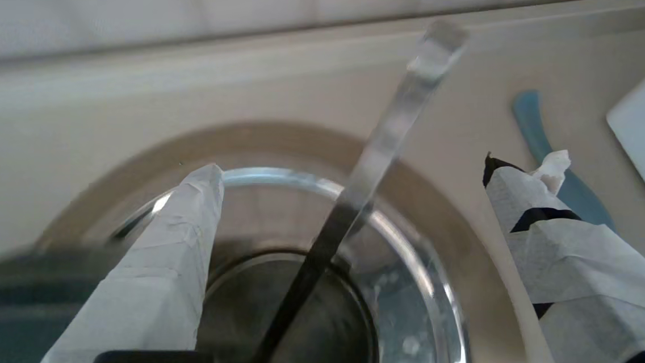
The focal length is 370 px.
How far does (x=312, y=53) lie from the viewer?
0.924 feet

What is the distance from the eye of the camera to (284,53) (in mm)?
276

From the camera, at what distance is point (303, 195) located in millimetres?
260

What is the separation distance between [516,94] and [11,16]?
1.194 ft

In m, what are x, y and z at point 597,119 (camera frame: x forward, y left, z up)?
(0.295, -0.225, 0.051)

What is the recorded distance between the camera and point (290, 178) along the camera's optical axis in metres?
0.262

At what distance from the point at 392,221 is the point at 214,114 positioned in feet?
0.508

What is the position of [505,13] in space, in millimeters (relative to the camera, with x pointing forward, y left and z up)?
(298, -150, 138)

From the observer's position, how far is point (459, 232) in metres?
0.253

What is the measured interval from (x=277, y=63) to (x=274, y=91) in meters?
0.022

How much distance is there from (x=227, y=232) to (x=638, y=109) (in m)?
0.314

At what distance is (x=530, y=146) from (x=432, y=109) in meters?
0.081

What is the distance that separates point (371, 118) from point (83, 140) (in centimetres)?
21.7

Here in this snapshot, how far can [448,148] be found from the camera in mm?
283

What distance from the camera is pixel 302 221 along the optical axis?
0.253m

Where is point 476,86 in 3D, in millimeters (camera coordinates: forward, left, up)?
(306, -129, 80)

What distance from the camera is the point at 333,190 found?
259 mm

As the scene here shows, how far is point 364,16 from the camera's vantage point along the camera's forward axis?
28.7 centimetres
